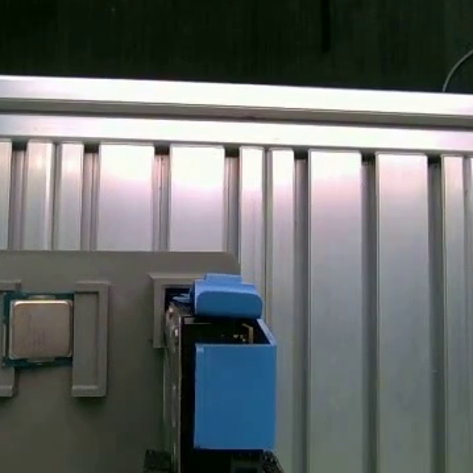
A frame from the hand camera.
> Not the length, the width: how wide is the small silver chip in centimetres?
3.0 cm
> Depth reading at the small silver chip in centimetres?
26.7 cm
